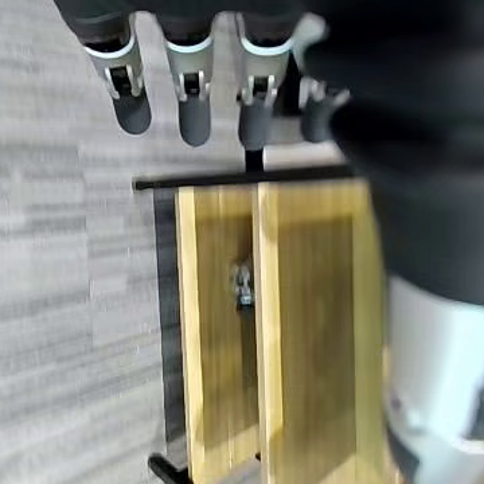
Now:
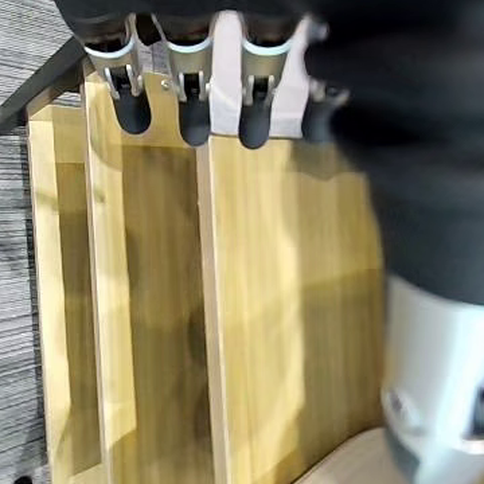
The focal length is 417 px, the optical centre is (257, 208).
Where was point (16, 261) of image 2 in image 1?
[152, 290]
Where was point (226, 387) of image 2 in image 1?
hidden
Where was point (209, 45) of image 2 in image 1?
on the gripper
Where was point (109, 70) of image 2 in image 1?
on the gripper
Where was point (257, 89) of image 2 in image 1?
on the gripper
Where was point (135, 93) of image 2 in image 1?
on the gripper
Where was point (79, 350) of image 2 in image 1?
[207, 360]
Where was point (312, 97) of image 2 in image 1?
on the gripper
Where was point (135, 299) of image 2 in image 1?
[278, 333]
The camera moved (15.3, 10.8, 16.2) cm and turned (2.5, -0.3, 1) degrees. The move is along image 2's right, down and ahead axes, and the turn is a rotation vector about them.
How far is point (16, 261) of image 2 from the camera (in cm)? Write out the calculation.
Same point in image 1: (152, 290)
Lens distortion: small
Without the rotation = (152, 290) rotated by (-2.5, 0.3, -1) degrees = (155, 311)
Disparity in x = 155 − 16 = 139 px
Pixels from centre = 155 − 257 = -102 px
Depth = (focal length × move right − pixels from centre × move ahead) / disparity = (417 × 15.3 − (-102) × 16.2) / 139 = (6380.1 − (-1652.4)) / 139 = 8032.5 / 139 = 57.8 cm
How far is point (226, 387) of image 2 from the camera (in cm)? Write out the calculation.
Same point in image 1: hidden, so can't triangulate
Depth by eye ≈ 26.0 cm
